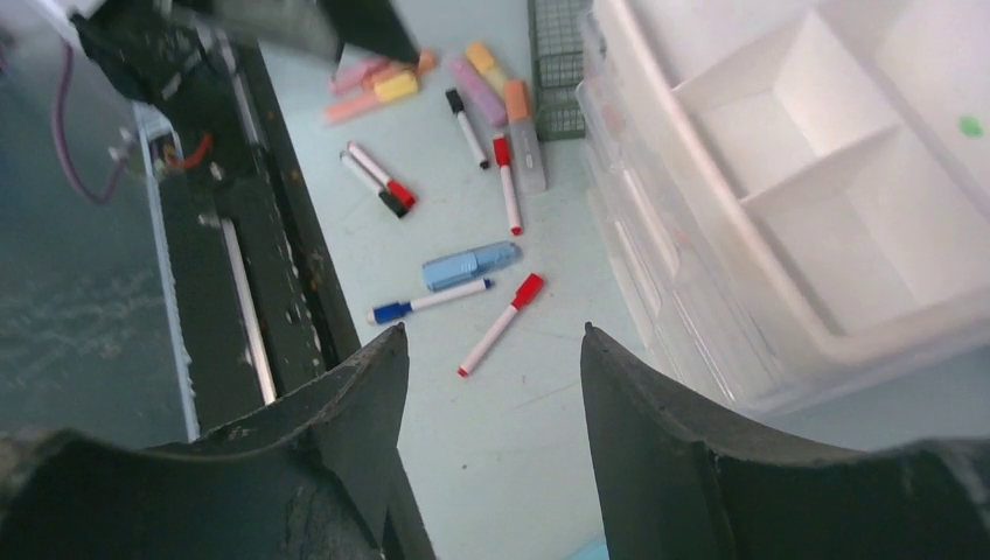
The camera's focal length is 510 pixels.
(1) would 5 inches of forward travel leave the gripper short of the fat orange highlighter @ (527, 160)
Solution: yes
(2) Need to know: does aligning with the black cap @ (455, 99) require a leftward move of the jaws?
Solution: yes
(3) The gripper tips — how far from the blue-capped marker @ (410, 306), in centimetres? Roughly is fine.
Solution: I'd put it at 30 centimetres.
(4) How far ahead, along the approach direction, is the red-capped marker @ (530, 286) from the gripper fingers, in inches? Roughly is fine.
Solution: 7 inches in the pointing direction.
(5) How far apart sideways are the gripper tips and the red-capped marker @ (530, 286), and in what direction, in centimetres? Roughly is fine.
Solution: About 3 centimetres to the right, I think.
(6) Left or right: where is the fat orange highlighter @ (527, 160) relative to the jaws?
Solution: Confirmed: right.
